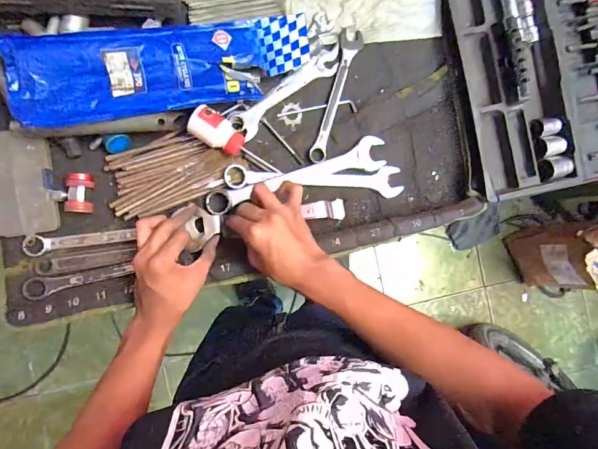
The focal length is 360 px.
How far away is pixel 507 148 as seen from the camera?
537 millimetres

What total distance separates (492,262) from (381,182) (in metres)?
1.019

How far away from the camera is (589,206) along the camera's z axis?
4.125ft

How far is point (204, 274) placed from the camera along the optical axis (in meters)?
0.443

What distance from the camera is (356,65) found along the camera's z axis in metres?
0.515

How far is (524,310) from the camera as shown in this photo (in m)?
1.323

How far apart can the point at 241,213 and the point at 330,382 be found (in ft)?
0.737

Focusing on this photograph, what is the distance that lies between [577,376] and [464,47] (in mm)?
1360

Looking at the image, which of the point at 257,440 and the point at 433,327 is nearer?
the point at 257,440

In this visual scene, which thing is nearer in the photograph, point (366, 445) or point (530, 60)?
point (366, 445)

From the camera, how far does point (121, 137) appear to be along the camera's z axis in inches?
17.84

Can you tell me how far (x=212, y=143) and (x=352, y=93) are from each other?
0.217 metres

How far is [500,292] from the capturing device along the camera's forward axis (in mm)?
1324

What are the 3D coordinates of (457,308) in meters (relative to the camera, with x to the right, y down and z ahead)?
(0.581, 0.306, 1.314)

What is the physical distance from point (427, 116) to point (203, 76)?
32.0cm

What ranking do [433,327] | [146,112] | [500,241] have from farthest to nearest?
[500,241] > [146,112] > [433,327]

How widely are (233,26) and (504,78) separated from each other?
0.389 meters

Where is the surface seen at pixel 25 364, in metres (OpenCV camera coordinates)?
(-0.851, 0.434, 1.113)

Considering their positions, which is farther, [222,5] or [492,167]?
[492,167]

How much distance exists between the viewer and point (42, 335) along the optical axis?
3.672 ft

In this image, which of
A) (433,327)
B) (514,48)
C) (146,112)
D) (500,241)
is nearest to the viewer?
(433,327)

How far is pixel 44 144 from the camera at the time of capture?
1.464ft

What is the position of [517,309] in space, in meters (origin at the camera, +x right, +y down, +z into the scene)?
(0.806, 0.312, 1.321)
